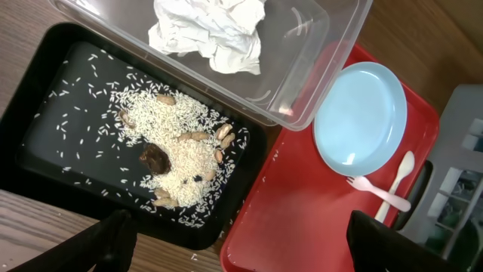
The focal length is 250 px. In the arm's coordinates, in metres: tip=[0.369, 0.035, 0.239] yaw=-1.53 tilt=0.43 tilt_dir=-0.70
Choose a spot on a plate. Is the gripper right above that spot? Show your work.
Plate: at (359, 119)
Where the gripper would land: (187, 135)
Gap right in the picture ≈ 0.285 m
Gap up in the picture ≈ 0.016 m
Picture right, in the arm's axes = (cos(yaw), sin(yaw)) = (cos(-1.53), sin(-1.53)) = (0.041, -0.999)
Picture up, in the arm's axes = (-sin(yaw), cos(yaw)) = (0.999, 0.041)
Move = gap right × picture right + gap up × picture up = 0.285 × (0.041, -0.999) + 0.016 × (0.999, 0.041) = (0.028, -0.284) m
Target = tip + move = (0.369, 0.035) + (0.028, -0.284) = (0.397, -0.249) m
Distance to move = √(0.028² + (-0.284)²) = 0.285 m
Lined up (within 0.02 m)? 0.285 ≥ 0.02, so no
